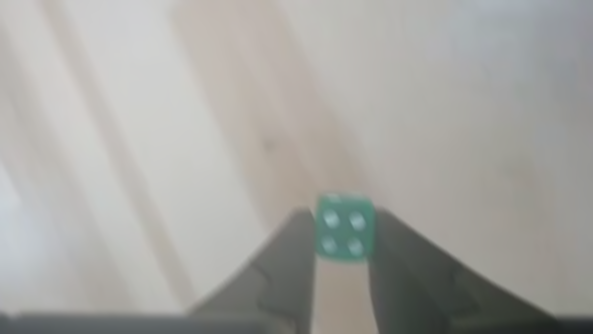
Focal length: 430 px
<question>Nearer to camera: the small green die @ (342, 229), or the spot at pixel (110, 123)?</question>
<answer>the small green die @ (342, 229)</answer>
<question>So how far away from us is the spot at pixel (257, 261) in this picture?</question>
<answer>approximately 3.0 inches</answer>
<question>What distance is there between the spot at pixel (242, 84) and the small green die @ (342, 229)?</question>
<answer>approximately 2.9 inches</answer>
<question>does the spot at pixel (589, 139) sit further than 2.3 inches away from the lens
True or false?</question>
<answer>true</answer>
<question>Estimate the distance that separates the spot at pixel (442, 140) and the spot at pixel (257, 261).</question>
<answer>approximately 3.4 inches</answer>
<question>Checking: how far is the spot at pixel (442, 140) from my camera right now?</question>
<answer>approximately 5.5 inches</answer>
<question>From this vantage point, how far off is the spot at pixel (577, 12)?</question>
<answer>approximately 5.0 inches</answer>
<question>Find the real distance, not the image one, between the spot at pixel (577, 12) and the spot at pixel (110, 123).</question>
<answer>approximately 6.3 inches</answer>
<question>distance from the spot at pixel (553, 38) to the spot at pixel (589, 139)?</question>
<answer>approximately 1.3 inches</answer>
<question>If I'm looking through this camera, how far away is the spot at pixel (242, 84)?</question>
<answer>approximately 5.9 inches</answer>
